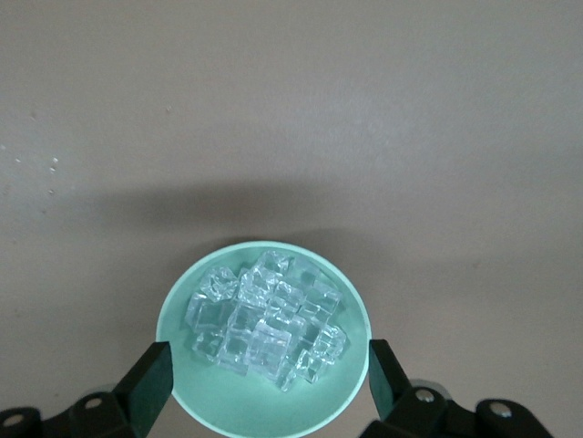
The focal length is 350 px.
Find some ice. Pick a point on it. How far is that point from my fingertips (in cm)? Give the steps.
Where the fingertips would meet: at (270, 349), depth ≈ 16.4 cm
Ice: at (219, 283), depth ≈ 23.1 cm
Forward = object depth − fingertip depth = 23.1 − 16.4 = 6.7 cm
Right of the fingertips ≈ -3.7 cm
Down from the fingertips ≈ -1.9 cm
Straight-line distance = √(forward² + right² + down²) = √(6.7² + (-3.7)² + (-1.9)²) = 7.9 cm
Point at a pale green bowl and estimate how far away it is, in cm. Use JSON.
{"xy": [235, 405], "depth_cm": 24.7}
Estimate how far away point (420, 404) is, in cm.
10.1
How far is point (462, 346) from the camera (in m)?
0.280
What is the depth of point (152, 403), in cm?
12.8
